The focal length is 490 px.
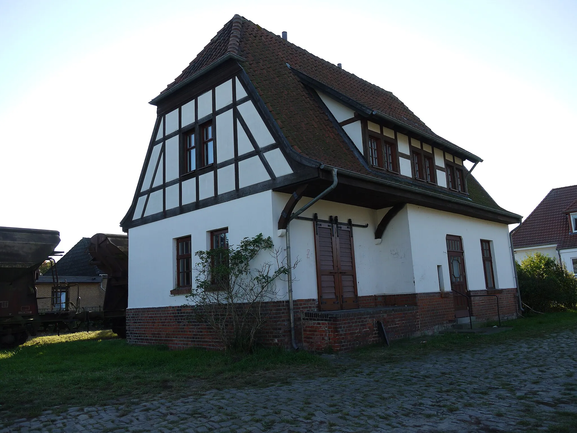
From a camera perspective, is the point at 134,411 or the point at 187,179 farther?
the point at 187,179

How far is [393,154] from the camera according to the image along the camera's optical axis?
44.3ft

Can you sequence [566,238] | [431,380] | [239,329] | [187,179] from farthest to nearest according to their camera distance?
[566,238] > [187,179] > [239,329] > [431,380]

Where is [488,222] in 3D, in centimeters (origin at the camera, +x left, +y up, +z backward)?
(-696, -20, -1702)

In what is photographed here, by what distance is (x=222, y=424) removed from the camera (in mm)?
5035

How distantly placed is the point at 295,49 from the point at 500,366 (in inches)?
458

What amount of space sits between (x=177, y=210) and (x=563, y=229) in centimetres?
2622

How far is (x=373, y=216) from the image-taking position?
13.1 meters

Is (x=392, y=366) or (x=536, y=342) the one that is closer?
(x=392, y=366)

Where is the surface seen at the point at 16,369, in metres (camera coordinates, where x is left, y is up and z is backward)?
(5.19, -2.91, -9.34)

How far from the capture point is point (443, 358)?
8.73 meters

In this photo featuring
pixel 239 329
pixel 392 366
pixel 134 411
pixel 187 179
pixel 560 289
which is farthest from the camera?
pixel 560 289

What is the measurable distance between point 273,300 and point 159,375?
2.80m

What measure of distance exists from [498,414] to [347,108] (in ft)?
30.2

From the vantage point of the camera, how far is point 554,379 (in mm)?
6648

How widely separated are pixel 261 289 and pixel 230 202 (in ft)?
7.61

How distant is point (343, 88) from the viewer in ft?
47.7

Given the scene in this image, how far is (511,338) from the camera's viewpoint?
36.6ft

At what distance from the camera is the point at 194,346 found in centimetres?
1143

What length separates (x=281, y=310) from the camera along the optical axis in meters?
10.0

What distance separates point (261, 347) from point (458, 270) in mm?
7377

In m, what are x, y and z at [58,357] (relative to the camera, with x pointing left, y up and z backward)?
(5.06, -3.11, -10.78)

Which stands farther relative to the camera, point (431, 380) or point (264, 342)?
point (264, 342)
